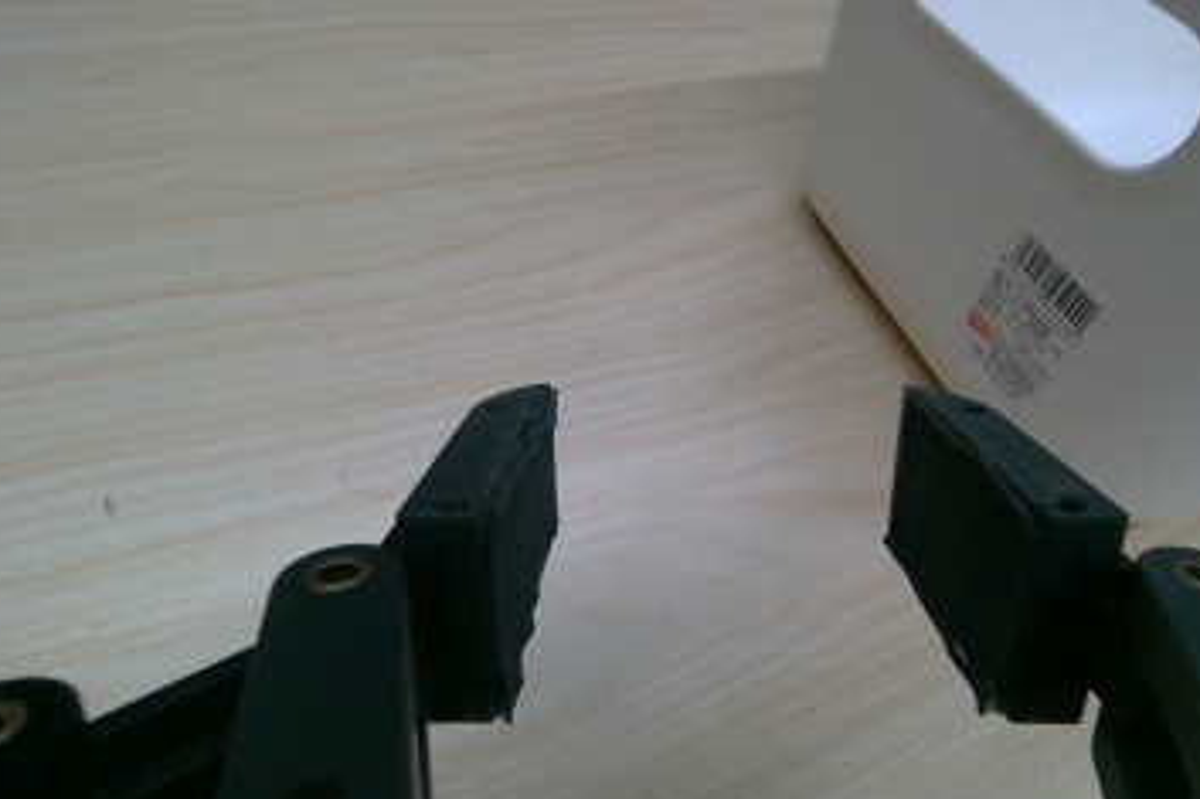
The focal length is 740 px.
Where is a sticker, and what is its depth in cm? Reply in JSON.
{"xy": [1035, 314], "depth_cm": 16.7}
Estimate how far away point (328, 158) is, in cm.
25.2
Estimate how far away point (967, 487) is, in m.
0.087
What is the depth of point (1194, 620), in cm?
6.3
